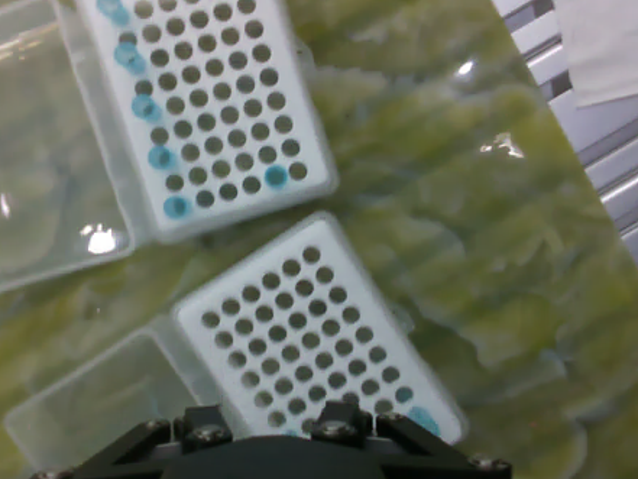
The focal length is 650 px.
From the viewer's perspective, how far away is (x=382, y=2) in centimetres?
33.5

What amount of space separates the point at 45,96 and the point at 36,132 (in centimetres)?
1.9

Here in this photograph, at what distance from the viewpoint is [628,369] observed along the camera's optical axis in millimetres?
355

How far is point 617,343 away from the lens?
0.354 metres

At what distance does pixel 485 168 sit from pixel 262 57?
134mm

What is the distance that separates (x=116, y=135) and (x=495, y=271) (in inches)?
7.94

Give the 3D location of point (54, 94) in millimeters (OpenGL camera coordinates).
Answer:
(-134, 73, -325)

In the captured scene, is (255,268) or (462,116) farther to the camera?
(462,116)

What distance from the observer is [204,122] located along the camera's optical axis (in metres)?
0.276

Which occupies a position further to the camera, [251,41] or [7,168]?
[7,168]

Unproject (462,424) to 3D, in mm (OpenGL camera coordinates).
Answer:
(62, -81, -291)

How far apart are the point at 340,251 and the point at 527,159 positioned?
4.97 inches

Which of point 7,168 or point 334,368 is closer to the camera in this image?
point 334,368

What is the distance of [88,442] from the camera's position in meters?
0.338

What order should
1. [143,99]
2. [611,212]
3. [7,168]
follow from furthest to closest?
[611,212] > [7,168] > [143,99]

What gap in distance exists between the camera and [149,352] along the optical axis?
33.7 cm

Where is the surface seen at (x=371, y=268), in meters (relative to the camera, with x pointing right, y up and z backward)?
(0.027, -0.015, -0.342)

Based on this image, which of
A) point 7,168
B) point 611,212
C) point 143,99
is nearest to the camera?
point 143,99

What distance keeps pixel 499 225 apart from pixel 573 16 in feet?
0.369

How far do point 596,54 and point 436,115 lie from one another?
88mm

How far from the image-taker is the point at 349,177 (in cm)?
33.9

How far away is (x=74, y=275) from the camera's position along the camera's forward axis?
33.3 centimetres

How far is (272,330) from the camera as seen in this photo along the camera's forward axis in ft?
0.928
